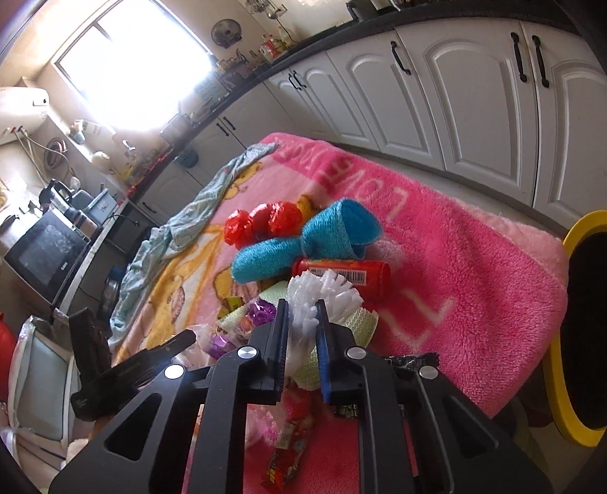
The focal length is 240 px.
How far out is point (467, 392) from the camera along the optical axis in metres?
0.107

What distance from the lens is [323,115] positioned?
4.155 ft

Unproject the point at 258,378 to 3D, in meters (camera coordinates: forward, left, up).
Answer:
(0.071, 0.015, -0.045)

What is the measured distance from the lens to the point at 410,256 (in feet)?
0.665

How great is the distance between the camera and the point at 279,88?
132.1 cm

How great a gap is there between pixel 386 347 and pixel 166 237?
2.000 ft

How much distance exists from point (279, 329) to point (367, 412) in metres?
0.054

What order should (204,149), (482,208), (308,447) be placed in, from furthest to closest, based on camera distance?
(204,149), (482,208), (308,447)

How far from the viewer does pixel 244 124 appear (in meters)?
1.485

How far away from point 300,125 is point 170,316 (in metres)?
1.638

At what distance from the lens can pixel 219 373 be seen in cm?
6.6

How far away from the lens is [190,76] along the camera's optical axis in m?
1.505

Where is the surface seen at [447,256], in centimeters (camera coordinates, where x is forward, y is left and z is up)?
(17.1, -12.0, -0.8)

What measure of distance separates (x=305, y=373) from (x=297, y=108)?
5.352 feet

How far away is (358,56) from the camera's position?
64.5 cm

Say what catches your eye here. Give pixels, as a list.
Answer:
- red can (343, 270)
- white foam net (322, 293)
- microwave (45, 250)
- yellow-rimmed bin (572, 343)

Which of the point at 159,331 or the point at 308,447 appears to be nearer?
the point at 308,447

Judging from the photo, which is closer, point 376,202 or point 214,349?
point 214,349
